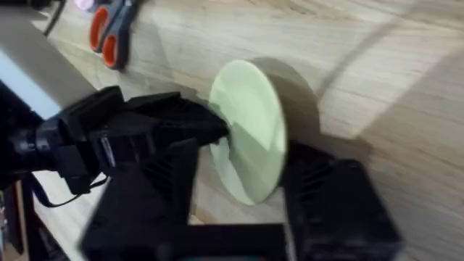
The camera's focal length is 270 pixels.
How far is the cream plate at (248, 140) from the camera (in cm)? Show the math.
True size ≈ 11.1 cm
Edges: (247, 61), (250, 204)
Size in pixels = √((250 - 247)² + (204 - 61)²) = 143 px
Depth = focal length × true size / size in pixels = 270 × 11.1 / 143 = 21.0 cm
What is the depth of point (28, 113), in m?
0.23
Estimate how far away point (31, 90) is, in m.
0.20
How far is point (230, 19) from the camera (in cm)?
23.1
